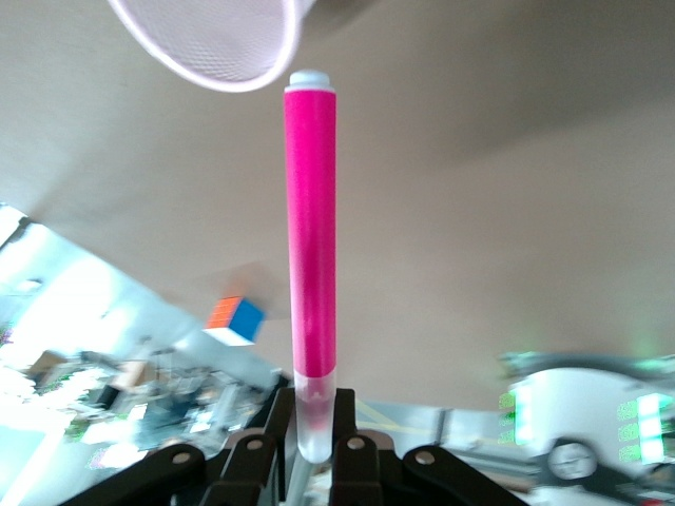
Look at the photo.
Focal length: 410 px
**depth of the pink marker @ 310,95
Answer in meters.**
It's about 0.096 meters away.

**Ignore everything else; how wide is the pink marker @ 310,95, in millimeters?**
Around 13 millimeters across.

